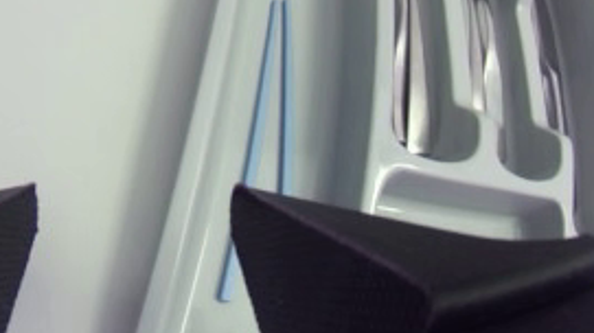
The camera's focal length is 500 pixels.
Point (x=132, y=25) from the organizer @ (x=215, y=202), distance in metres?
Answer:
0.114 m
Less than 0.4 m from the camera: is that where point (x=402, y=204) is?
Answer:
yes
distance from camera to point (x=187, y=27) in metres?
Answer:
0.276 m
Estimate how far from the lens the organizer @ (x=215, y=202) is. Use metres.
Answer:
0.247 m
